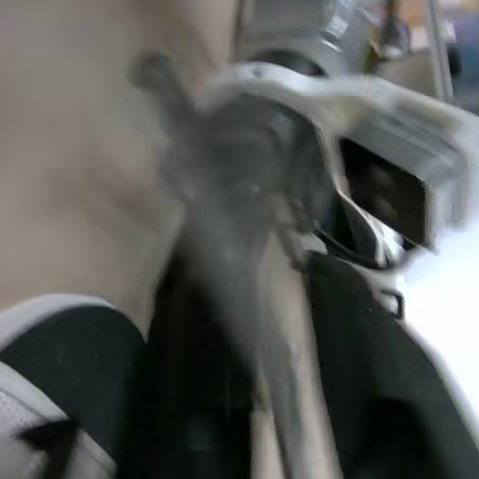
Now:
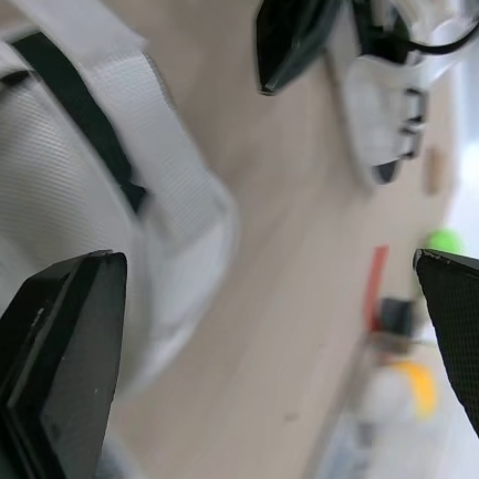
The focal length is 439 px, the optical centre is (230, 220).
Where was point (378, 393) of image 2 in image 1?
out of view
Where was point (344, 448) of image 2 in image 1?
out of view
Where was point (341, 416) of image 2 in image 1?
out of view
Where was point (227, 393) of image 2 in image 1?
out of view
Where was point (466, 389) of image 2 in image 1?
on the gripper
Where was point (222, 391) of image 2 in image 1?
out of view
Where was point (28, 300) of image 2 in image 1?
on the gripper
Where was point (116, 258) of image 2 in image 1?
on the gripper
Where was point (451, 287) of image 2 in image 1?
on the gripper
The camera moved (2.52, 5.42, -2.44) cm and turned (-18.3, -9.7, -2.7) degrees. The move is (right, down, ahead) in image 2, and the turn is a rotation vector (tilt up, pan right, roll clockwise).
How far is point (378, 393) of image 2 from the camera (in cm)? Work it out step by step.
In image 1: out of view, so can't triangulate
Estimated depth ≈ 46.2 cm
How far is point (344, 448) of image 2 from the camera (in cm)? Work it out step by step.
In image 1: out of view, so can't triangulate
Estimated depth ≈ 43.0 cm
